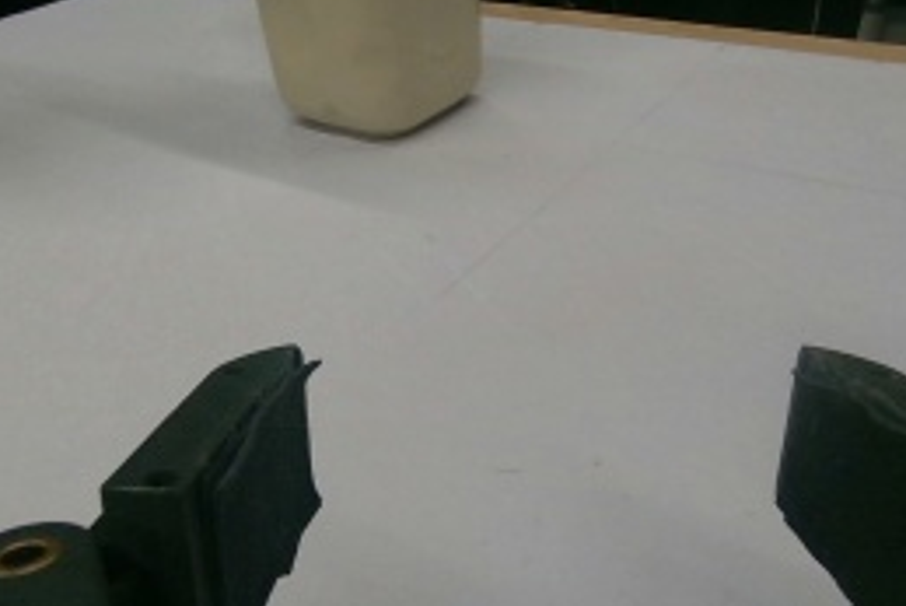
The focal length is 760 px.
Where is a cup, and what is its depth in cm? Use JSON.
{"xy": [369, 40], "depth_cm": 30.8}
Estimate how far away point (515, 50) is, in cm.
42.4
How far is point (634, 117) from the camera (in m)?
0.343
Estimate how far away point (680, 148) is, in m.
0.316
